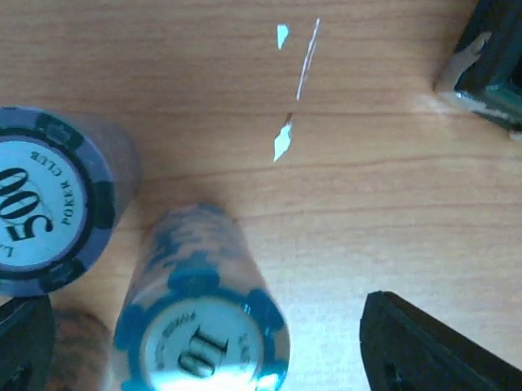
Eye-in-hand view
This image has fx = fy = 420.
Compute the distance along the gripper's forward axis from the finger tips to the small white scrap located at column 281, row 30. 3.4 inches from the fingertips.
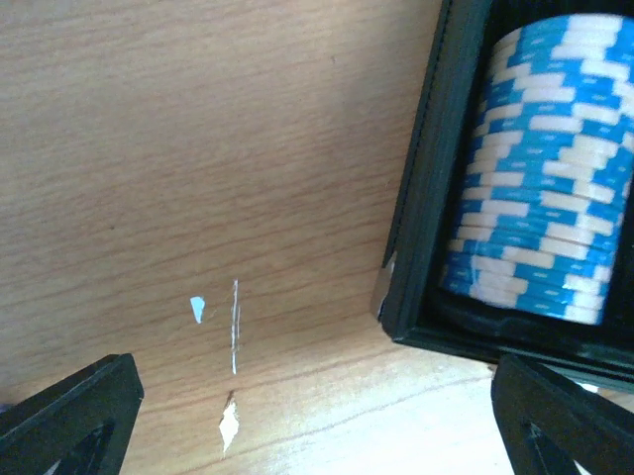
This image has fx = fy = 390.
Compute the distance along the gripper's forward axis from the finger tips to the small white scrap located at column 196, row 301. 1.2 inches from the fingertips.
